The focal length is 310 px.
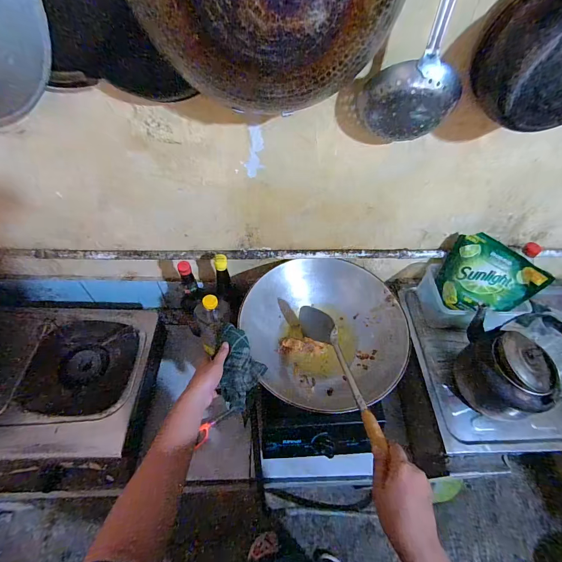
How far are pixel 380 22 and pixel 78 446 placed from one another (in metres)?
0.901

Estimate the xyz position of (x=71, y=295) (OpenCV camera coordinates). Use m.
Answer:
(-0.593, 0.040, 0.901)

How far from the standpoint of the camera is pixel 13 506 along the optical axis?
1.159 metres

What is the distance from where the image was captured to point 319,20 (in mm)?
320

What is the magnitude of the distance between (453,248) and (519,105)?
0.384 meters

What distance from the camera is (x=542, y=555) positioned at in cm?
122.0

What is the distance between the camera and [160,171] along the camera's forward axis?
2.069 feet

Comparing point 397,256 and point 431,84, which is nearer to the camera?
point 431,84

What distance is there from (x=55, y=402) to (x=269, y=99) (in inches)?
29.71

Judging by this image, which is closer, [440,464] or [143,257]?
[440,464]

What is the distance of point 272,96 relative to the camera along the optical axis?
39.9 cm

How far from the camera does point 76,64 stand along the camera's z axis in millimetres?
446

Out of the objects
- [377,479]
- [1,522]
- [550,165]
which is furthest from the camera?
[1,522]

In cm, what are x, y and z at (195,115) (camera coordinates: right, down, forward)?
(-14.3, -27.8, 52.7)

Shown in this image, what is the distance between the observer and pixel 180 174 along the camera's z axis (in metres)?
0.635

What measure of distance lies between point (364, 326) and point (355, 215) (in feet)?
0.906

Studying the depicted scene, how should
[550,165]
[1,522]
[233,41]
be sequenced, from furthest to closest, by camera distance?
1. [1,522]
2. [550,165]
3. [233,41]

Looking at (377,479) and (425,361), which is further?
(425,361)

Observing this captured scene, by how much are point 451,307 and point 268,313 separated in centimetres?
47.4

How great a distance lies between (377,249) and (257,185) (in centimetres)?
35.0

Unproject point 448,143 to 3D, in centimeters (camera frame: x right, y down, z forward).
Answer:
(31.9, -26.1, 58.3)

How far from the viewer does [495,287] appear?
28.59 inches

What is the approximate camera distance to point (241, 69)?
363 millimetres
